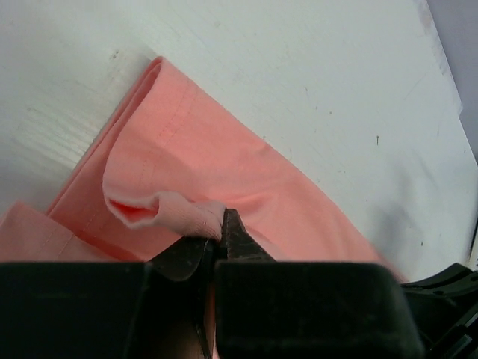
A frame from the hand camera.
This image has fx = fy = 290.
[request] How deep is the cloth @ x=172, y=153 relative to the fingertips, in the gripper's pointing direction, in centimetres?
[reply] ~3.5 centimetres.
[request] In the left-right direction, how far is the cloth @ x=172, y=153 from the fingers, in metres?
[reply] Left 0.029 metres.
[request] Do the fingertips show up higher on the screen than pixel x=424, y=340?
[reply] Yes.
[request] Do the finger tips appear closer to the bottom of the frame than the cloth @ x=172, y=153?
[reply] Yes.
